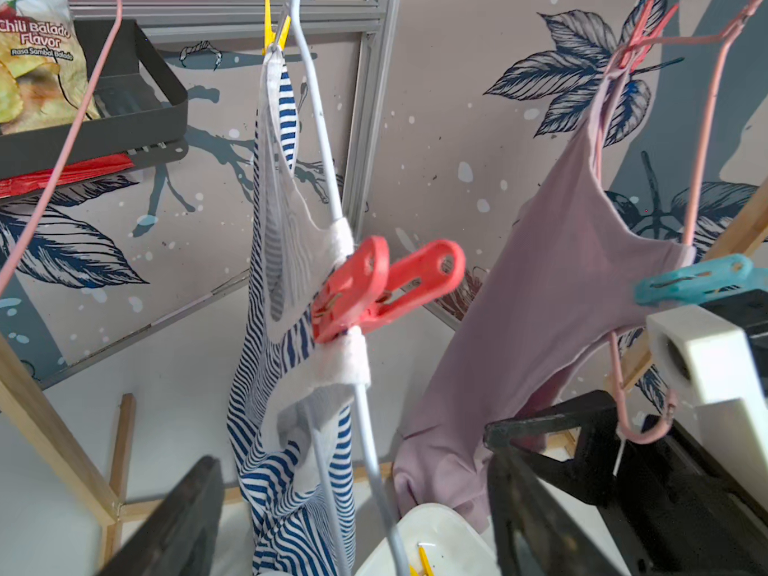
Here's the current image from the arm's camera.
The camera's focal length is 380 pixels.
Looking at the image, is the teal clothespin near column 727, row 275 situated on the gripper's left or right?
Right, no doubt.
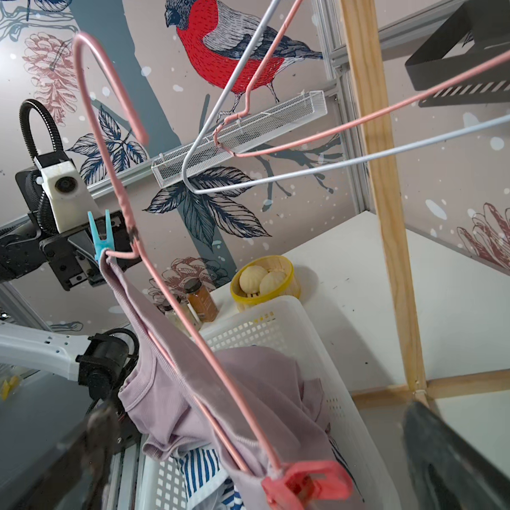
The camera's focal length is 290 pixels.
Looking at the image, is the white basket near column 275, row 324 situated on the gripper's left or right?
Right, no doubt.
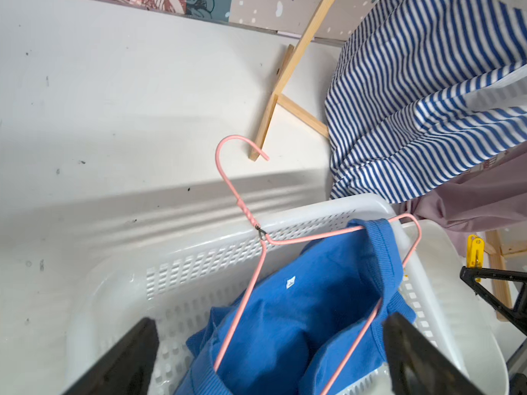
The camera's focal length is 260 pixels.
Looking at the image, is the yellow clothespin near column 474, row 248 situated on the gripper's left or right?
Right, no doubt.
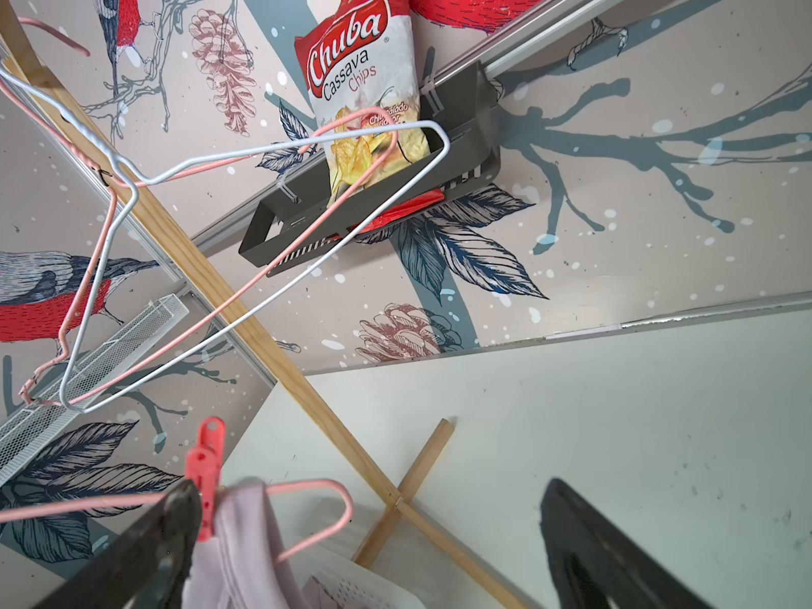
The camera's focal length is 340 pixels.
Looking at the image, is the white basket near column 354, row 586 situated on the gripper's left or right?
Left, no doubt.
